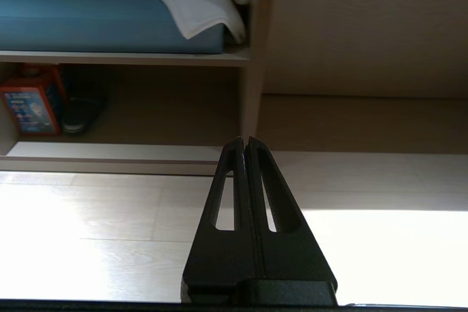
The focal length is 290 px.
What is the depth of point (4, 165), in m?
0.954
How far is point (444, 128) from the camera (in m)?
1.180
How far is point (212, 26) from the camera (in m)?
0.656
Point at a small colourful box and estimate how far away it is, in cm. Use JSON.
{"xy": [29, 93], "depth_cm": 88.3}
